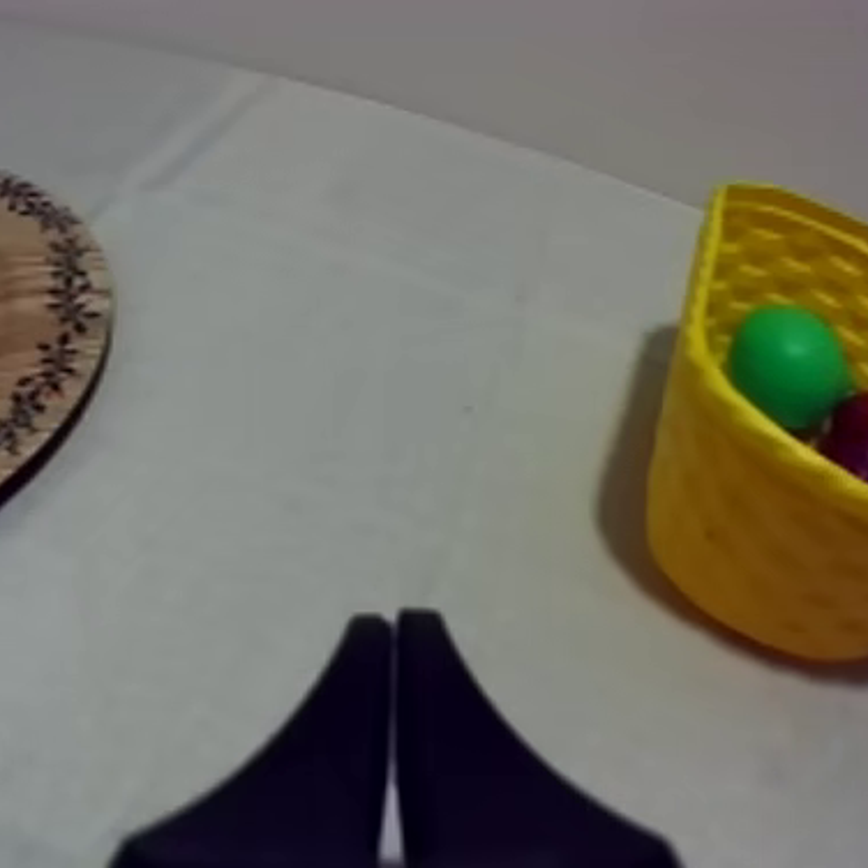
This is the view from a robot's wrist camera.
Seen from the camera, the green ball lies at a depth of 40.7 cm.
